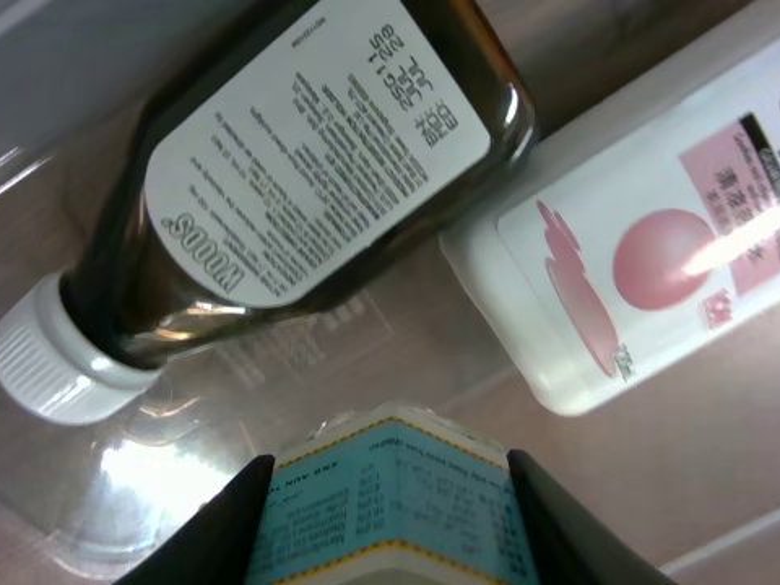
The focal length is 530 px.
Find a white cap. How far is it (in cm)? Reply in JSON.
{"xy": [67, 382], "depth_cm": 10.1}
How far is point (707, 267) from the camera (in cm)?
10.9
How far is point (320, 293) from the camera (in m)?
0.10
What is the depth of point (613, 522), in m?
0.19
